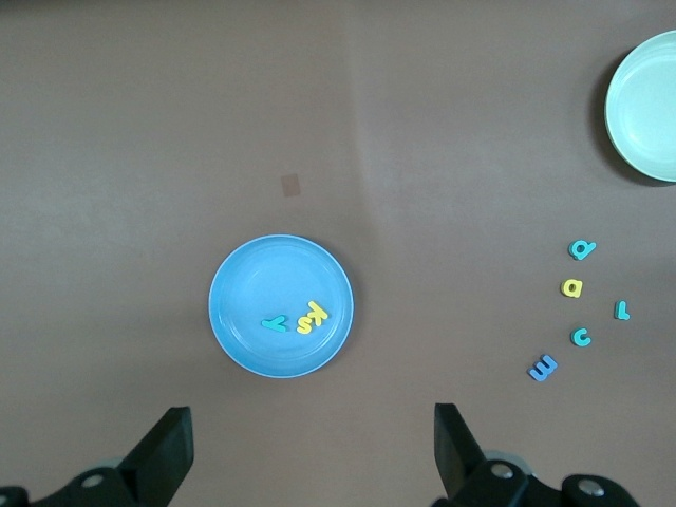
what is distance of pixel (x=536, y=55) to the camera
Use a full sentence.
Pixel (x=536, y=55) lies at roughly 55.5 centimetres from the camera.
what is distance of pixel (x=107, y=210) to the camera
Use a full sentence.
Pixel (x=107, y=210) lies at roughly 57.5 centimetres from the camera.
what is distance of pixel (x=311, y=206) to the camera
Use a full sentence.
Pixel (x=311, y=206) lies at roughly 57.2 centimetres from the camera.
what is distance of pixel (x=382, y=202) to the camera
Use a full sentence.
Pixel (x=382, y=202) lies at roughly 57.1 centimetres from the camera.
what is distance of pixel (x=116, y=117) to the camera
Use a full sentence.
Pixel (x=116, y=117) lies at roughly 56.6 centimetres from the camera.
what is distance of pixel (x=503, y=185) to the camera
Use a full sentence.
Pixel (x=503, y=185) lies at roughly 56.8 centimetres from the camera.
